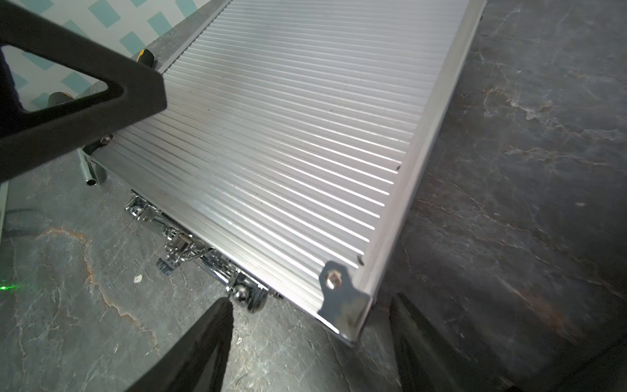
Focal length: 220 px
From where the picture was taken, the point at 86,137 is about 8.3 centimetres away.
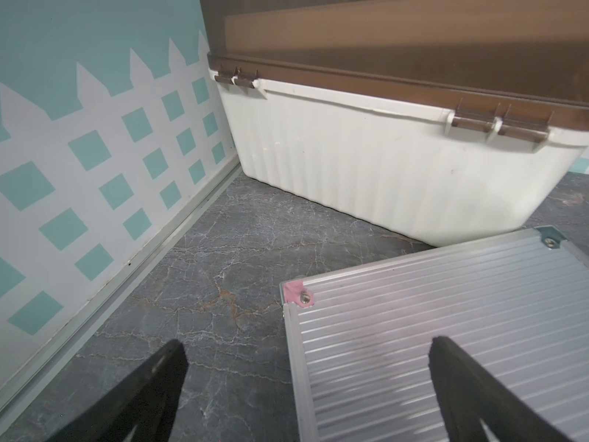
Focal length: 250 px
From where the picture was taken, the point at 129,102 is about 28.4 centimetres away.
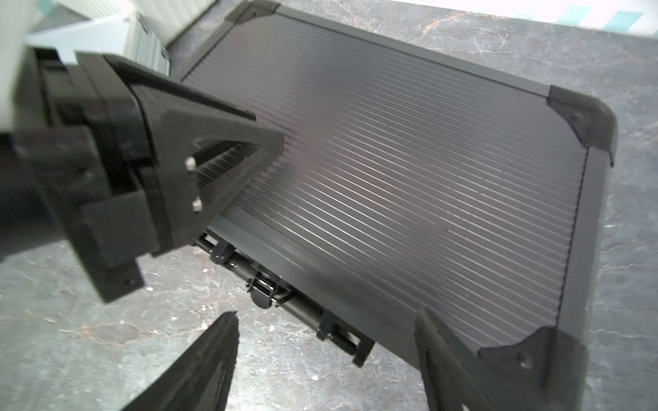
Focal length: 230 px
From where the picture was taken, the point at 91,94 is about 7.5 centimetres away.
